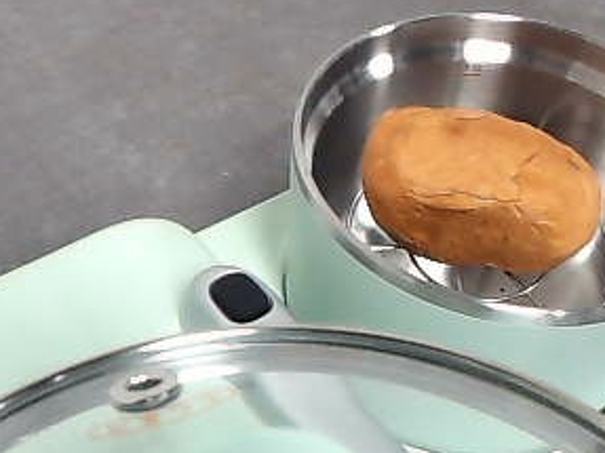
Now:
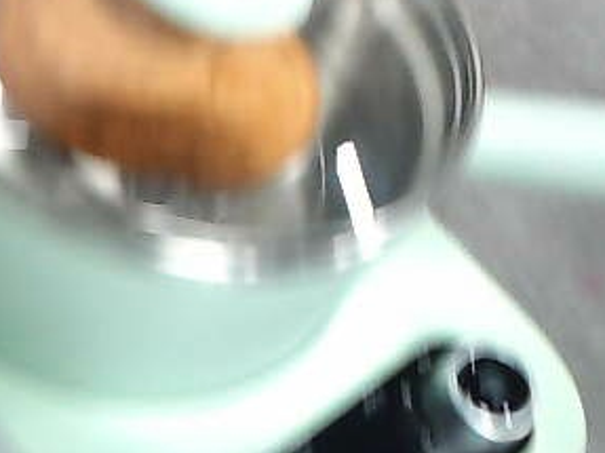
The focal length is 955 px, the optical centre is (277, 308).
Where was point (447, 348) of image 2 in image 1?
out of view
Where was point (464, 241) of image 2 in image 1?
out of view
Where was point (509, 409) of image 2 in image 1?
out of view
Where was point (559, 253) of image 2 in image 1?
out of view
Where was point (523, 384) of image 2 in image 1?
out of view
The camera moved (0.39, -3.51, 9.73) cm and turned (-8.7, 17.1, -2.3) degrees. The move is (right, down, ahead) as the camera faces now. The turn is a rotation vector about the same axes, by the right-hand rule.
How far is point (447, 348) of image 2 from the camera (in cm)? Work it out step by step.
Same point in image 1: out of view, so can't triangulate
Estimated depth: about 32.4 cm
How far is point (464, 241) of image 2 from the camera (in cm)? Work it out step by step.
Same point in image 1: out of view, so can't triangulate
Estimated depth: about 43.4 cm
